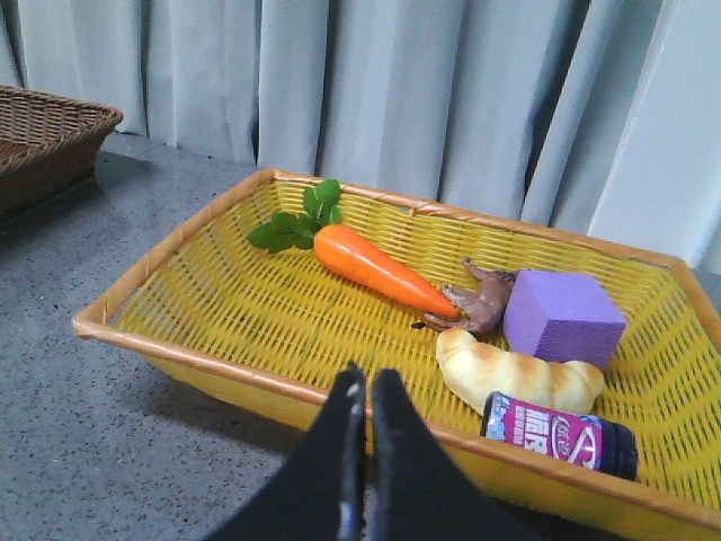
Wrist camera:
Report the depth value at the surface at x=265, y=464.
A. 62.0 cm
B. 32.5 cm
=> B
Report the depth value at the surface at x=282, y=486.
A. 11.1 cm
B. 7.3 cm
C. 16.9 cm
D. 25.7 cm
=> B
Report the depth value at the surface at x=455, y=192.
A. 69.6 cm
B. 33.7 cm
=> A
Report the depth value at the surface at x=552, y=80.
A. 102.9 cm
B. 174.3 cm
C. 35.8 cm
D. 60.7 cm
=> D
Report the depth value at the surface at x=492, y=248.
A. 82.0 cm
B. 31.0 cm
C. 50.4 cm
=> C
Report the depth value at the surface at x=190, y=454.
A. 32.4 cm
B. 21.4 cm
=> A
